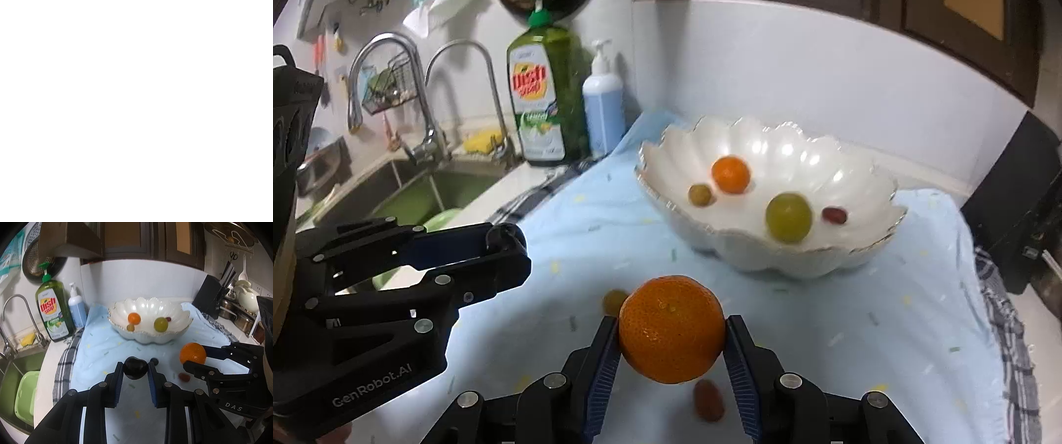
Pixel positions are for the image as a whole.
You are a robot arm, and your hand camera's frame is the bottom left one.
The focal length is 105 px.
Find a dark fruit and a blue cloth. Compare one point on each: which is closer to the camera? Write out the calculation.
Dark fruit: at (135, 369), depth ≈ 11.2 cm
Blue cloth: at (95, 351), depth ≈ 28.1 cm
Compare the depths: 11.2 < 28.1
Closer: dark fruit
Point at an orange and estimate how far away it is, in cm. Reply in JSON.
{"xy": [192, 353], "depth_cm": 13.3}
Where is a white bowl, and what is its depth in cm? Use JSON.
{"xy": [148, 338], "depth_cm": 25.3}
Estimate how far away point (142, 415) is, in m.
0.154
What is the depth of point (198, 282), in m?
0.504
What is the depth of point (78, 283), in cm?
33.3
